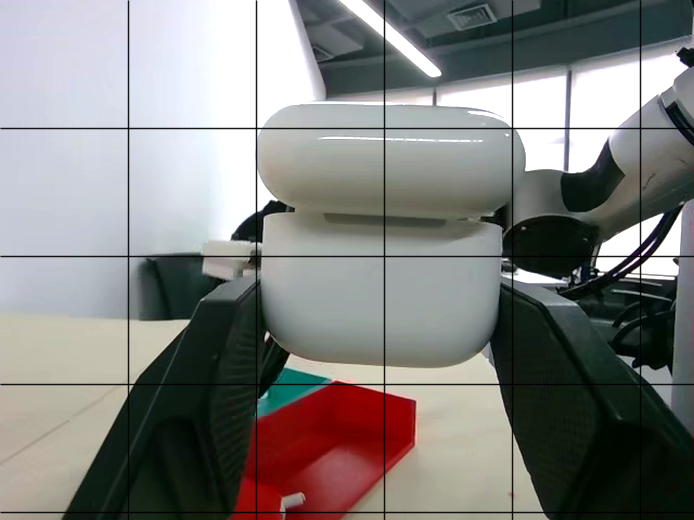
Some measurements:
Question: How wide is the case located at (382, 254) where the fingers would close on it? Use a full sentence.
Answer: The estimated width of the case located at (382, 254) is 4.9cm.

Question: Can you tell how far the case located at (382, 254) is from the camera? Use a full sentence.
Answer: The case located at (382, 254) sits 8.6cm from the camera.

